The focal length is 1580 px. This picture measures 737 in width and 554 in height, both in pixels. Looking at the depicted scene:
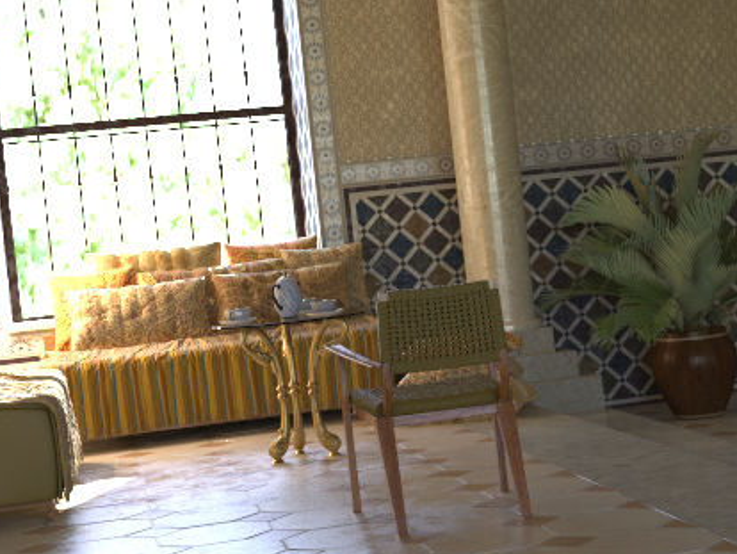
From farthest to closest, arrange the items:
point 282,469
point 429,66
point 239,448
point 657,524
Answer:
point 429,66
point 239,448
point 282,469
point 657,524

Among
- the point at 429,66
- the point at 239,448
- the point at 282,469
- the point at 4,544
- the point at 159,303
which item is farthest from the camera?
the point at 429,66

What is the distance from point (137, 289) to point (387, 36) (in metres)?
3.29

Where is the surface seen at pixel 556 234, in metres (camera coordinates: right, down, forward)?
(1.76, -0.40, 14.67)

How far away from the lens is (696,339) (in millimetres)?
13286

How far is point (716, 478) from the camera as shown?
8.45 meters

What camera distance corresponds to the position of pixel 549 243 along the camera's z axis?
48.1 ft

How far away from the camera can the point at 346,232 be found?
14.3m

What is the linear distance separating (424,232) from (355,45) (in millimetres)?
1816

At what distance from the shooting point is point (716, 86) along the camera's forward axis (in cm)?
1494

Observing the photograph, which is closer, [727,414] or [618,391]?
[727,414]

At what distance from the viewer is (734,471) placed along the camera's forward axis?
8610 mm

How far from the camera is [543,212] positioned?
14647 mm

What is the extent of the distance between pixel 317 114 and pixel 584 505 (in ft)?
22.7

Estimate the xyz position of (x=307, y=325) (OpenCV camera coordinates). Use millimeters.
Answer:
(-518, 407, 13422)

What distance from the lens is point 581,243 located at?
13862mm

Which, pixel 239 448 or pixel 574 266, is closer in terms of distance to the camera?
pixel 239 448

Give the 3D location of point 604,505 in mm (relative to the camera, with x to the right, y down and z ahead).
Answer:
(1202, 1160, 7999)

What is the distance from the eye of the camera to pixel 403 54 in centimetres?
1439

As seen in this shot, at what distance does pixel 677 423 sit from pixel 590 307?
178 cm

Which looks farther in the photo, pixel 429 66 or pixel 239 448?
pixel 429 66

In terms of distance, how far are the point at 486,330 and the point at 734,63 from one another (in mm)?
7956

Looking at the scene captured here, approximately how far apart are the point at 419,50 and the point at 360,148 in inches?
41.6
